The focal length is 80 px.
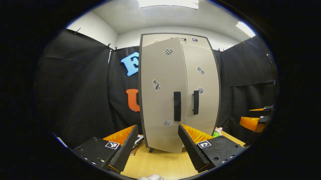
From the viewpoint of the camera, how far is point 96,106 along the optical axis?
0.679 metres

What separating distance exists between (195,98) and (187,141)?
31.0cm

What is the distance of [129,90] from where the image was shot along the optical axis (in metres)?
0.975

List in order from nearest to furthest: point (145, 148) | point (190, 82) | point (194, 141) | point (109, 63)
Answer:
point (194, 141) < point (190, 82) < point (145, 148) < point (109, 63)

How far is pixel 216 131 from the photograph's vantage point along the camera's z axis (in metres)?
0.515

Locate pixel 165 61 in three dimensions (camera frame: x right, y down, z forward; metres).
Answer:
(0.027, -0.170, 0.372)

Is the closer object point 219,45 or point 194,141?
point 194,141

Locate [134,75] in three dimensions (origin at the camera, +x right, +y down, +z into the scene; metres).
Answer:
(-0.323, -0.224, 0.989)

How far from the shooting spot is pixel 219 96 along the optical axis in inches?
15.86

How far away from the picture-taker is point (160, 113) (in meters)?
0.397

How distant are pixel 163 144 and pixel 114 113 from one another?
0.850 meters

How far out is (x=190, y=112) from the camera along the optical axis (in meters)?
0.390

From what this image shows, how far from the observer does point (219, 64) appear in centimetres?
89.1

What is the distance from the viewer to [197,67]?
0.381 metres

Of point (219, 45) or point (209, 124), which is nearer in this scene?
point (209, 124)

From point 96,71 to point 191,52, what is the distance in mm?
965

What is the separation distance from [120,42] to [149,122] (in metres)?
1.887

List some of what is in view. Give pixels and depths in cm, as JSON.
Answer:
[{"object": "shoe cabinet", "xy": [179, 92], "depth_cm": 34.9}]
